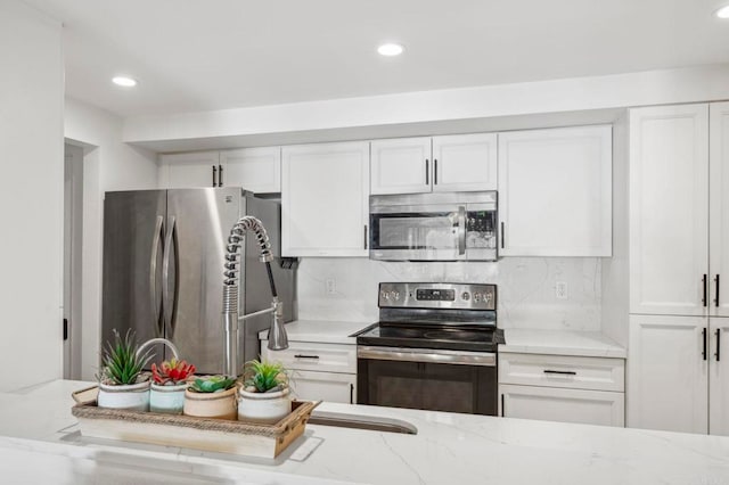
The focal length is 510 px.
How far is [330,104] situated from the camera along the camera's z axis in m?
3.04

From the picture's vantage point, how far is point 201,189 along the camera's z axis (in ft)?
10.0

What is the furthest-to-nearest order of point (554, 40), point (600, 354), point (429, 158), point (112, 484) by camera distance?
1. point (429, 158)
2. point (600, 354)
3. point (554, 40)
4. point (112, 484)

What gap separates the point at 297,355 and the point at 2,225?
1.77m

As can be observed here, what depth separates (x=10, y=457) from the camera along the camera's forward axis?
4.30 feet

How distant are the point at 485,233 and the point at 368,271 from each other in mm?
962

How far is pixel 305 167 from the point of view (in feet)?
11.2

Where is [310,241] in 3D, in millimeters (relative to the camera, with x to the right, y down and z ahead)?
(-361, -4, 3389)

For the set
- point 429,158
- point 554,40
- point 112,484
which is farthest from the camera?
point 429,158

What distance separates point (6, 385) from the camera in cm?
176

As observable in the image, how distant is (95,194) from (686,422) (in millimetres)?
3595

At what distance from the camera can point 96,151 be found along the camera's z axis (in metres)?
3.21

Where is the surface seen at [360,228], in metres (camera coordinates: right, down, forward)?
(-0.03, -0.09, 3.29)

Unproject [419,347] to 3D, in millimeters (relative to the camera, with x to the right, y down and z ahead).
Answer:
(309, 590, 2844)

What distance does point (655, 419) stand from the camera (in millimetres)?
2590

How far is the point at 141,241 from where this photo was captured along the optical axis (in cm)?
313

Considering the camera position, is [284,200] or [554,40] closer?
[554,40]

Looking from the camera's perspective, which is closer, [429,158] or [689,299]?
[689,299]

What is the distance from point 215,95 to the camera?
2947 mm

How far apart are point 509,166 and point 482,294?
32.8 inches

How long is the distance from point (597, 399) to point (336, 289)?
71.8 inches

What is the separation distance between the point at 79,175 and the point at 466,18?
8.57ft

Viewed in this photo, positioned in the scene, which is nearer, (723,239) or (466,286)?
(723,239)
